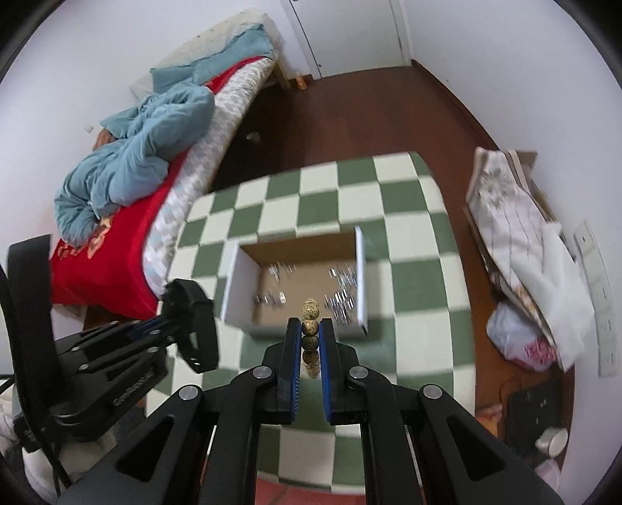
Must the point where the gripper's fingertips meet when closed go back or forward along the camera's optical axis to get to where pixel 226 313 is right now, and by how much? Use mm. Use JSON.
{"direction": "forward", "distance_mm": 175}

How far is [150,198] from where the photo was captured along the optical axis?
0.592 meters

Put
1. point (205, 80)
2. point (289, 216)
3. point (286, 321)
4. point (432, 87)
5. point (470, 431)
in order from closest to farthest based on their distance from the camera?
point (470, 431)
point (286, 321)
point (289, 216)
point (432, 87)
point (205, 80)

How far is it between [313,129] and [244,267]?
50.85 inches

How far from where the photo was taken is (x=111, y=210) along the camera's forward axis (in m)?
0.709

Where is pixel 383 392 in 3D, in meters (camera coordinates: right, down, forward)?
(0.023, 0.040, 0.065)

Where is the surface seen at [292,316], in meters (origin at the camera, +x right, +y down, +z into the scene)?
(-0.024, 0.077, 0.348)

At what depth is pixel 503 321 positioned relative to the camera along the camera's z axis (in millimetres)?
517

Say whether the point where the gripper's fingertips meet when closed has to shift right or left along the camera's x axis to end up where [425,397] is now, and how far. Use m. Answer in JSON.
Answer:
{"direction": "right", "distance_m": 0.034}

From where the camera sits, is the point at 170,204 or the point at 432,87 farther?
the point at 432,87

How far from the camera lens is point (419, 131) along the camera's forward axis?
107.0cm

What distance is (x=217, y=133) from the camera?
0.771m

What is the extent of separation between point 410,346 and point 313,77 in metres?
2.385

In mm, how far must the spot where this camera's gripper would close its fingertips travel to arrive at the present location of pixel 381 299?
213

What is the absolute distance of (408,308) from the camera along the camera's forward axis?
11.82 inches

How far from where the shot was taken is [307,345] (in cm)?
12.2

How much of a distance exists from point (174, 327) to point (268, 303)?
8.17 inches

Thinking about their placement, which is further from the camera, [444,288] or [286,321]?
[286,321]

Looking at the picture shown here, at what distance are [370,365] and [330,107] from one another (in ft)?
5.469

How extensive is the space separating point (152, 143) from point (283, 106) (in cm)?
147.9

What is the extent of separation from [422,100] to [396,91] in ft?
0.772

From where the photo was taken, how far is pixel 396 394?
6.7 centimetres

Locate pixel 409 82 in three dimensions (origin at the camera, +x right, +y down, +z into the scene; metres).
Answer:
(0.778, -1.413, 1.347)

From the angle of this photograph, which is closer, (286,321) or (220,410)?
(220,410)

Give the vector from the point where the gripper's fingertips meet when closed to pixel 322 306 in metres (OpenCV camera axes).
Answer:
(0.018, 0.024, 0.211)

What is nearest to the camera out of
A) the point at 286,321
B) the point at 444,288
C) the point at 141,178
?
the point at 444,288

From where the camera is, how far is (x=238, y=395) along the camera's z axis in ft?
0.212
